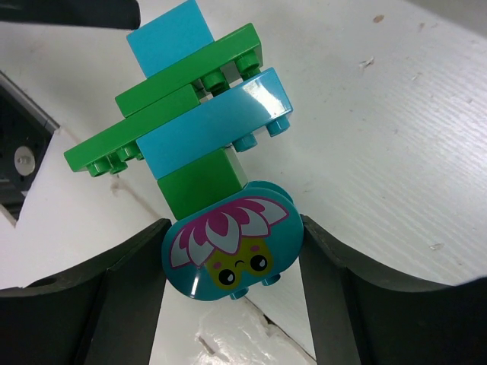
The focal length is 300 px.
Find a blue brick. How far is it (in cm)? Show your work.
Location: (178, 33)
Opposite edges: (136, 56), (203, 19)
Apparent size = sqrt((203 - 136)**2 + (56 - 19)**2) = 77 px
Real size ~ 3.2 cm
Distance = focal length * real size / apparent size = 300 * 3.2 / 77 = 12.5 cm
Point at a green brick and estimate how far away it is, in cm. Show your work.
Location: (215, 176)
Opposite edges: (193, 162), (213, 203)
Apparent size = sqrt((213 - 193)**2 + (203 - 162)**2) = 46 px
Real size ~ 1.9 cm
Distance = focal length * real size / apparent size = 300 * 1.9 / 46 = 12.4 cm
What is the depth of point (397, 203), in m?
0.187
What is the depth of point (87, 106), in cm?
27.2
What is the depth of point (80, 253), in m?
0.288
